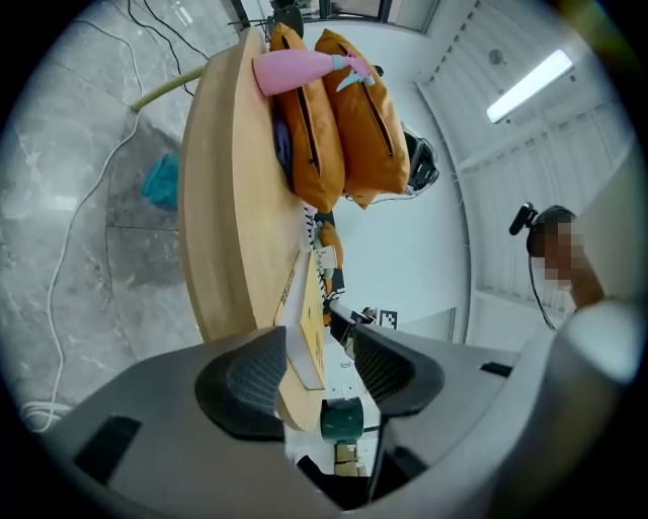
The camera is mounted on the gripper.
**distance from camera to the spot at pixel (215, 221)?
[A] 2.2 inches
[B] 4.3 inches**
[B]

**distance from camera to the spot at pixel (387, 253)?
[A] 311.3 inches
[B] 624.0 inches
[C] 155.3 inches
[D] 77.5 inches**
[D]

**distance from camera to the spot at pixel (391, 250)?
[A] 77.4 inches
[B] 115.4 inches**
[A]

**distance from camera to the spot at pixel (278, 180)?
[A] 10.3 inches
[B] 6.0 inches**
[A]

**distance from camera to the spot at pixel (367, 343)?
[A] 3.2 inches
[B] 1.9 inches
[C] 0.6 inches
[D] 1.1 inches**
[A]

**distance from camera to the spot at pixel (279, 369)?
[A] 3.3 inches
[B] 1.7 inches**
[A]

